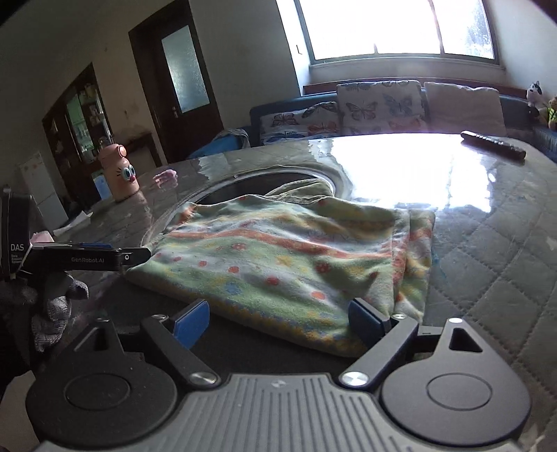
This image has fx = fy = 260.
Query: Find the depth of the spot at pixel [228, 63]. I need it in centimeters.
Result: 182.1 cm.
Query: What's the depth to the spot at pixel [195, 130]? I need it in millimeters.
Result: 2596 mm.
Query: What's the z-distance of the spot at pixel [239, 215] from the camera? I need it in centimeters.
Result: 29.5 cm.
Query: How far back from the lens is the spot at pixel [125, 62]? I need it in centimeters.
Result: 200.9 cm.
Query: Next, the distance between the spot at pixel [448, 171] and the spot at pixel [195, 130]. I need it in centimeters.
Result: 280.0 cm.
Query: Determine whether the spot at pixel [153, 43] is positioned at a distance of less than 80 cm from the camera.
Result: No.
